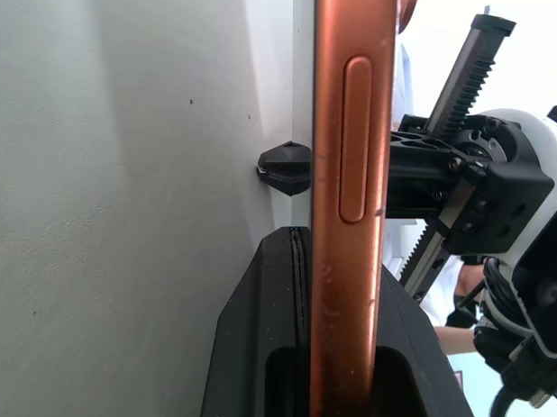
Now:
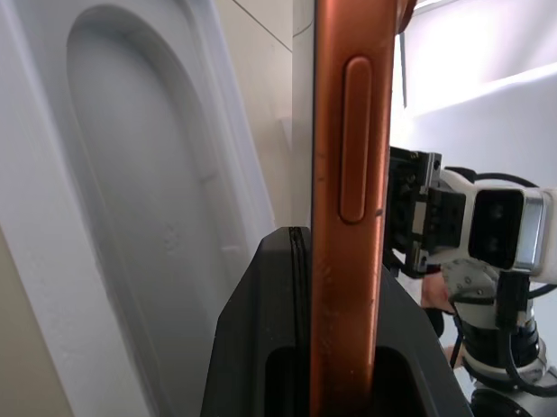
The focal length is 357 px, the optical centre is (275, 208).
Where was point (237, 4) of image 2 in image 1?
out of view
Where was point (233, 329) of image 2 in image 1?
on the gripper
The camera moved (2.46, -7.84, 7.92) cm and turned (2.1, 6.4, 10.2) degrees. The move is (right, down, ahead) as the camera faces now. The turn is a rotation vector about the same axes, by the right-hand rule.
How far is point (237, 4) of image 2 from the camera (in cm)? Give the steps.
Same point in image 1: out of view, so can't triangulate
Depth by eye ≈ 26.5 cm
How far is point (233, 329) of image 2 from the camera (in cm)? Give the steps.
Same point in image 1: it moves with the camera, so can't triangulate
Depth by eye ≈ 6.2 cm
